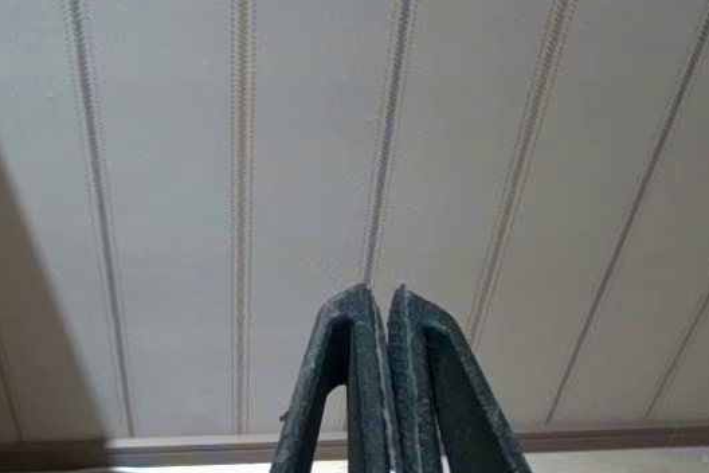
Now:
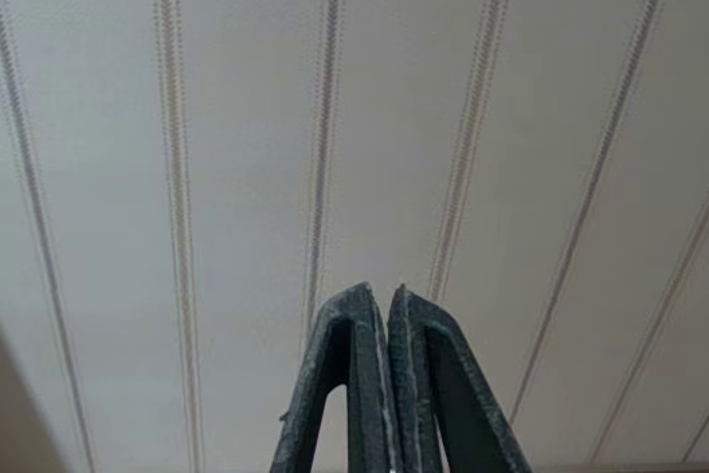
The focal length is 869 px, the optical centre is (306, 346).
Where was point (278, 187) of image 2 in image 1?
[349, 109]
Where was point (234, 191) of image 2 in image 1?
[302, 113]
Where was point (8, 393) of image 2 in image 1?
[48, 339]
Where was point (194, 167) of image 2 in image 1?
[262, 85]
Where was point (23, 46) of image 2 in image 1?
out of view
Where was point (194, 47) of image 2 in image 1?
out of view
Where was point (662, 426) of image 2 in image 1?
out of view
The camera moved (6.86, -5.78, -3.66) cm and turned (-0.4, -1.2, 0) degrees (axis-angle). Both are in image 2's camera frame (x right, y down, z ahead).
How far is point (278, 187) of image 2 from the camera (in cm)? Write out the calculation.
Same point in image 1: (349, 109)
Lens distortion: small
Corrected for the turn = (349, 109) rotated by (0.4, 1.2, 0) degrees = (367, 102)
Shift in x = 367 - 278 = 89 px
Pixels from centre = 367 - 306 = 61 px
Depth = (focal length * move right - pixels from centre * move ahead) / shift = (869 * 6.86 - 61 * (-3.66)) / 89 = (5961.34 - (-223.26)) / 89 = 6184.6 / 89 = 69.5 cm
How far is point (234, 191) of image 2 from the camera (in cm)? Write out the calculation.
Same point in image 1: (302, 113)
Lens distortion: small
Corrected for the turn = (302, 113) rotated by (0.4, 1.2, 0) degrees = (320, 106)
Shift in x = 320 - 234 = 86 px
Pixels from centre = 320 - 306 = 14 px
Depth = (focal length * move right - pixels from centre * move ahead) / shift = (869 * 6.86 - 14 * (-3.66)) / 86 = (5961.34 - (-51.24)) / 86 = 6012.58 / 86 = 69.9 cm
